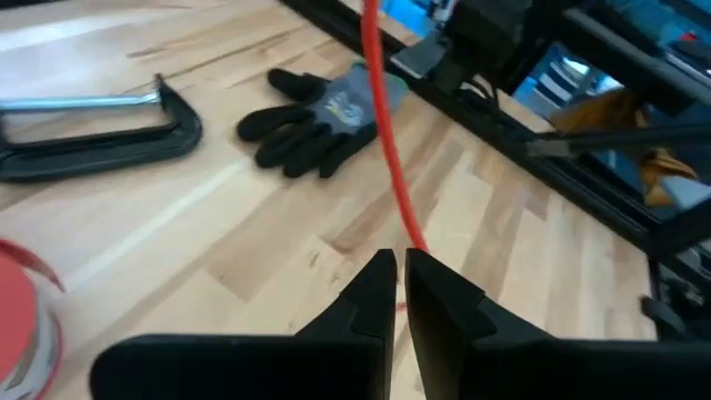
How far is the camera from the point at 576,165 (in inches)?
20.24

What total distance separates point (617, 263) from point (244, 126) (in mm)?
467

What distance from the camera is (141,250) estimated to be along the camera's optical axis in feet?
0.822

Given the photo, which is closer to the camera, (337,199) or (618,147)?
(337,199)

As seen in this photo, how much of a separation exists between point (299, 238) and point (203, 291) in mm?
85

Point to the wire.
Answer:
[382,122]

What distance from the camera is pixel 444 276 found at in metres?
0.083

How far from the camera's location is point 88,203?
25.6 cm

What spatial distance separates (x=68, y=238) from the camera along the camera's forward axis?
9.37 inches

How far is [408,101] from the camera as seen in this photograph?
498 millimetres

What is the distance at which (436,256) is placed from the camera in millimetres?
346

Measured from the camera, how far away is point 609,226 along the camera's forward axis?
488mm

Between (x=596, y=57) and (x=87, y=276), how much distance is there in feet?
2.865

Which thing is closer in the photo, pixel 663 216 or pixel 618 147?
pixel 618 147

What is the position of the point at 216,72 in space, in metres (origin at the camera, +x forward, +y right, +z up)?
(0.390, -0.156, 0.143)

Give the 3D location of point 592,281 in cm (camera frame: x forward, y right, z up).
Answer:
(40.8, 26.8, -8.9)

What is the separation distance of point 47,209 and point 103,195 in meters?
0.034

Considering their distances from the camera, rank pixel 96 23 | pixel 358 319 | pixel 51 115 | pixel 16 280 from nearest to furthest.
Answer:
pixel 358 319 → pixel 16 280 → pixel 51 115 → pixel 96 23
